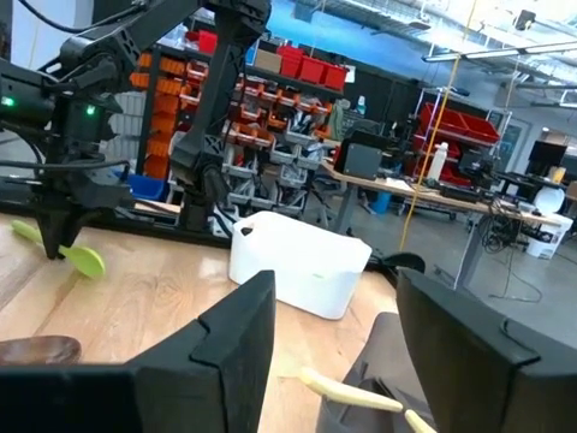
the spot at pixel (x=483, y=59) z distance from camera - 494 centimeters
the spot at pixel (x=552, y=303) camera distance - 312 centimeters
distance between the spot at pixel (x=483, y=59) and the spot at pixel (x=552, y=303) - 332 centimeters
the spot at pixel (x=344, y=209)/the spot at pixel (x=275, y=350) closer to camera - The spot at pixel (x=275, y=350)
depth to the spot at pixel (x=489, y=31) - 465 centimeters
